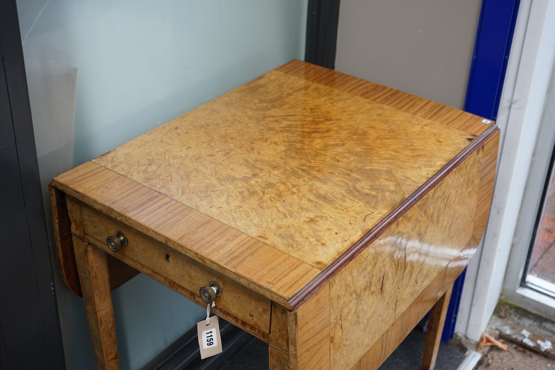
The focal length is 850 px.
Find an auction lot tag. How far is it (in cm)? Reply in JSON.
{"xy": [209, 337], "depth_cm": 150.6}
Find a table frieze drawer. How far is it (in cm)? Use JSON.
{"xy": [181, 272], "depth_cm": 149.0}
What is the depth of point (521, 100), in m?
1.884
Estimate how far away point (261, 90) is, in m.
1.901
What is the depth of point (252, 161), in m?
1.631
